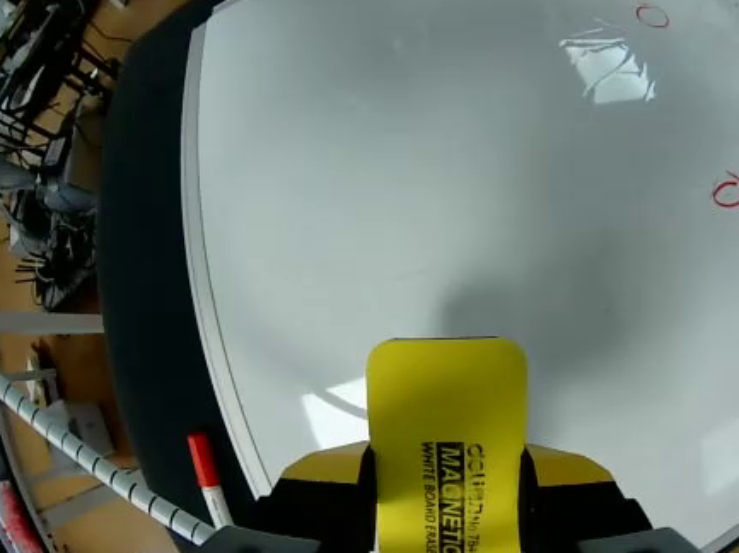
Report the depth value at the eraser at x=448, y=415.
9.2 cm.
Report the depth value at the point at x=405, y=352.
9.8 cm.
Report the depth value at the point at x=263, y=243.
21.0 cm.
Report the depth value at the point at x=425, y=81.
19.9 cm.
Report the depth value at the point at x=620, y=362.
15.4 cm.
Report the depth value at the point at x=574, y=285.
16.5 cm.
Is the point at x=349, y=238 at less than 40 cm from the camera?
Yep.
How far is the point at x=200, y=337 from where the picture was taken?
21.8 cm.
